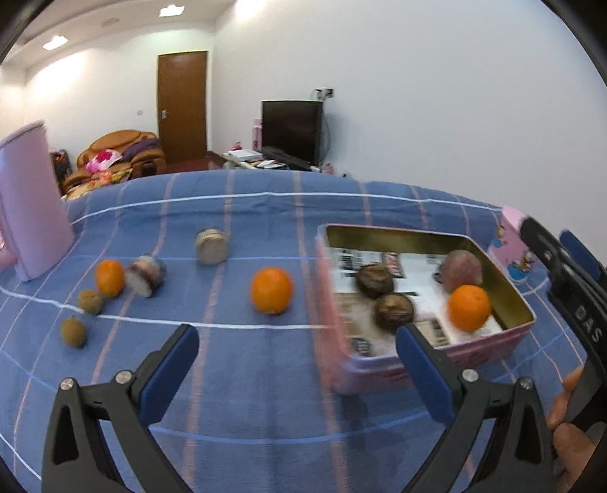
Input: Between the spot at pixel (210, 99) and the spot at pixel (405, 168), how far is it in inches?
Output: 149.5
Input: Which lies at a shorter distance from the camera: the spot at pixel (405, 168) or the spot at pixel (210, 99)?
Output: spot at pixel (405, 168)
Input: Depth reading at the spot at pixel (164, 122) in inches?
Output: 122.0
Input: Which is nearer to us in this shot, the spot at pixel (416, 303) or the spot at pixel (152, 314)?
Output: spot at pixel (152, 314)
